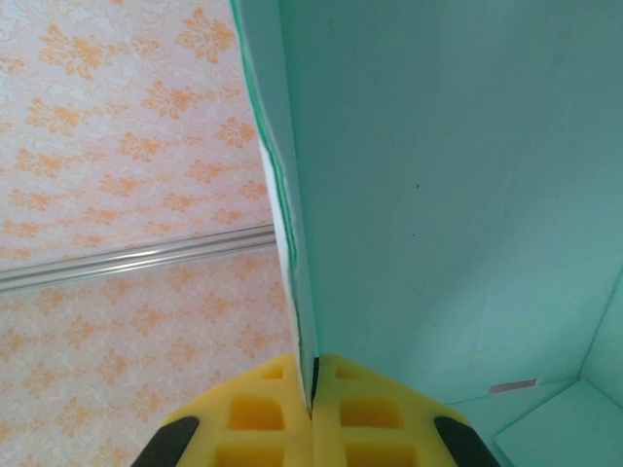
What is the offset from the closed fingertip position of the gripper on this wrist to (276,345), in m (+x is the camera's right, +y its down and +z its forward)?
(-0.068, 0.169, 0.579)

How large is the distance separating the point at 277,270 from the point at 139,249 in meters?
0.264

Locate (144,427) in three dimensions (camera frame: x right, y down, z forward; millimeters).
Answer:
(-280, 324, 619)

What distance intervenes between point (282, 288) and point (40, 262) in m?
0.452

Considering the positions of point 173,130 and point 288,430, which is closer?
point 288,430

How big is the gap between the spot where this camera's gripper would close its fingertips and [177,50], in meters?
0.367

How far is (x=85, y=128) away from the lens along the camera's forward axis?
0.433 meters

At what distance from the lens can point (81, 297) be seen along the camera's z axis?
0.711 m

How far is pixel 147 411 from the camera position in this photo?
0.629 meters

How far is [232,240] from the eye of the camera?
73.2cm

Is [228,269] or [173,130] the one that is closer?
[173,130]

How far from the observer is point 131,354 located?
2.188 feet

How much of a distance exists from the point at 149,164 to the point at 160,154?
0.030 meters

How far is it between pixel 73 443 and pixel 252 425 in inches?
28.63

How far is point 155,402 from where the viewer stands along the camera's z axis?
0.635 m

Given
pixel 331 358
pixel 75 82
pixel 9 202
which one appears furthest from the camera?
pixel 9 202

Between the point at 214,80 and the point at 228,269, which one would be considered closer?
the point at 214,80

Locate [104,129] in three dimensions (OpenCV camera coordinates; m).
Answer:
(-0.246, -0.117, 0.440)

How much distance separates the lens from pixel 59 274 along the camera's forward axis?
2.322ft

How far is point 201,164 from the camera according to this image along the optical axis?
1.750 ft

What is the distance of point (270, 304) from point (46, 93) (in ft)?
1.519

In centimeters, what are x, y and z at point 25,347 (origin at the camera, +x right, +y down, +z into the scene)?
(-51.8, 21.0, 67.4)

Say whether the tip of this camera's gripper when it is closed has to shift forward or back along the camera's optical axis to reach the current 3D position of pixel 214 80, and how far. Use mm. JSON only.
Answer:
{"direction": "forward", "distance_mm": 311}

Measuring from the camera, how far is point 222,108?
44.3 cm

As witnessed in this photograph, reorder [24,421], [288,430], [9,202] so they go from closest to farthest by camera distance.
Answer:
1. [288,430]
2. [9,202]
3. [24,421]

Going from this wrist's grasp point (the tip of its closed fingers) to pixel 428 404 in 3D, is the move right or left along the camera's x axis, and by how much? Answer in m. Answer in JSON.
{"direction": "right", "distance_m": 0.020}

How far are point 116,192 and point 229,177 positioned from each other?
6.48 inches
